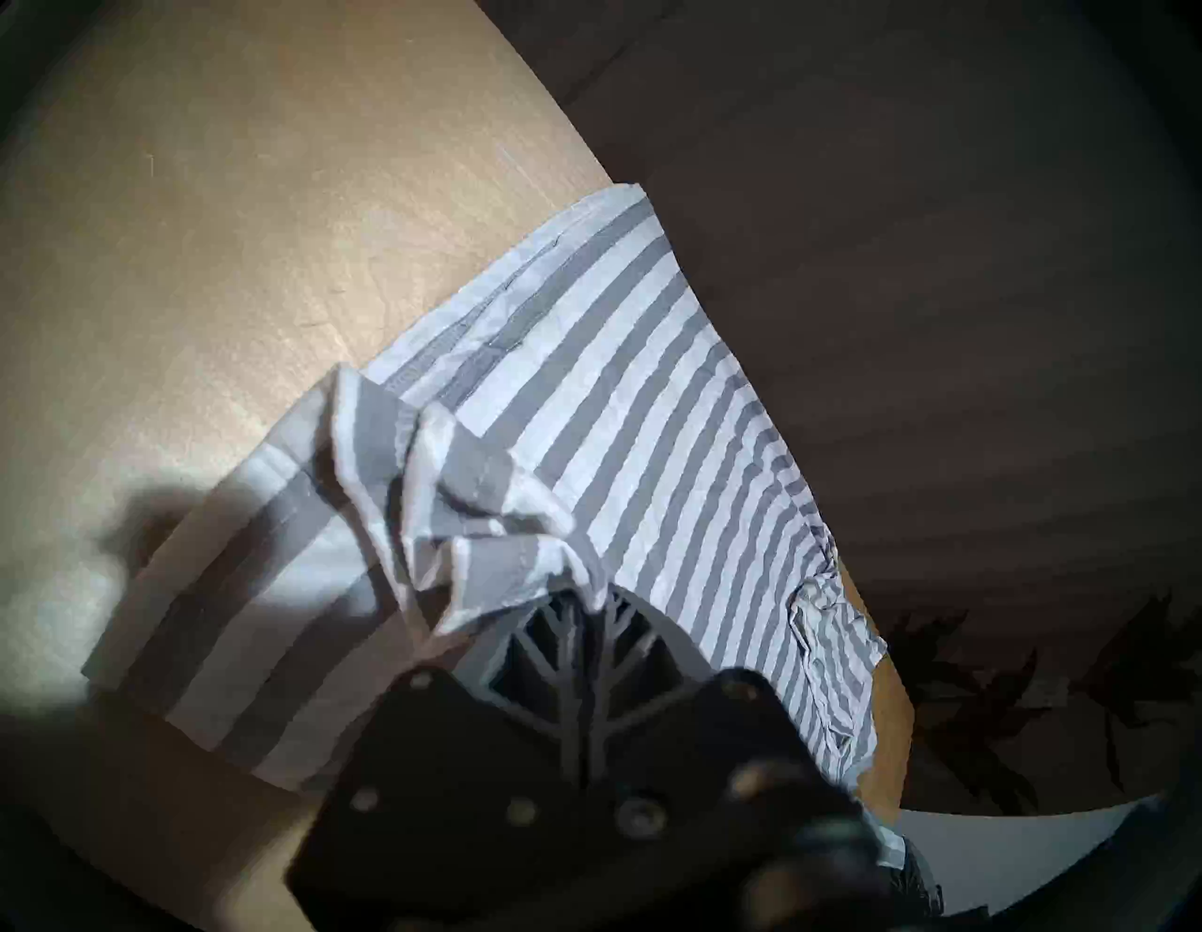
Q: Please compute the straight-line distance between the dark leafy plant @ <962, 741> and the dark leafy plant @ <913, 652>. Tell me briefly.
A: Around 28.1cm.
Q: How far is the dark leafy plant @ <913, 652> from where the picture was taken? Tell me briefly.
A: 117.1cm from the camera.
